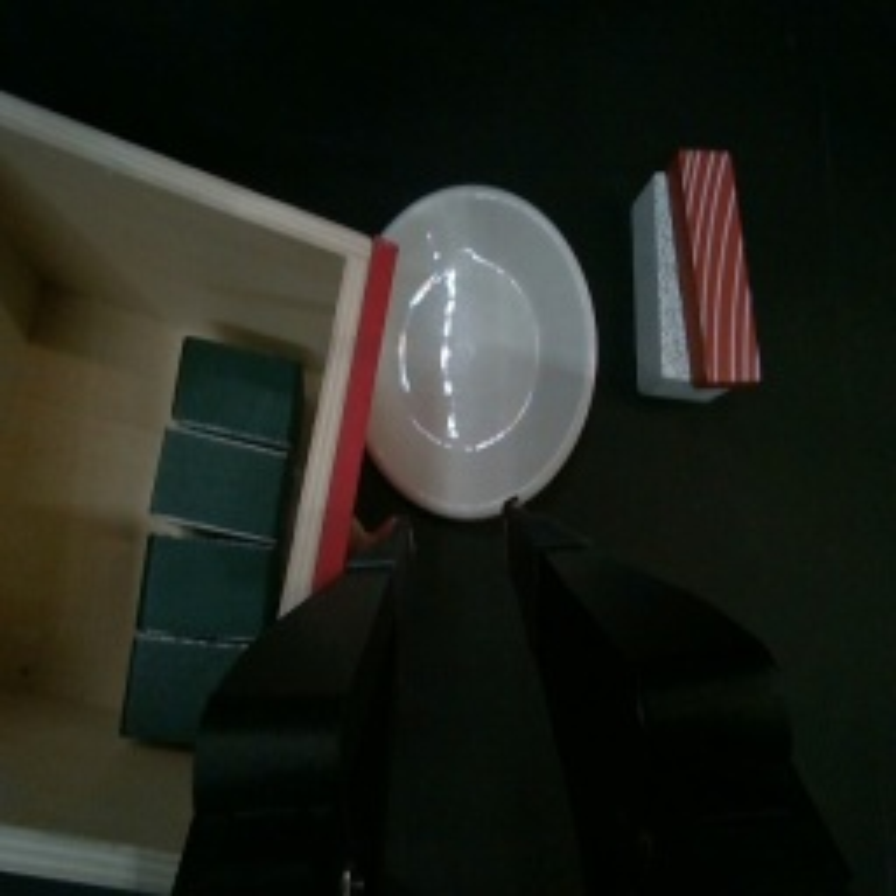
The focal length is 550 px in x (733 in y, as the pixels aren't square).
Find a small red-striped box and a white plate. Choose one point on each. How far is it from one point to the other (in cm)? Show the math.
Small red-striped box: at (715, 299), depth ≈ 22.5 cm
White plate: at (491, 355), depth ≈ 23.6 cm
Offset across the image ≈ 9.3 cm
Depth offset = 23.6 − 22.5 = 1.1 cm
Total distance = √(offset across the image² + depth offset²) = √(9.3² + 1.1²) = 9.4 cm
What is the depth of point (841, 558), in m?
0.259
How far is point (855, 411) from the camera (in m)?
0.270
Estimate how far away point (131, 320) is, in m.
0.212
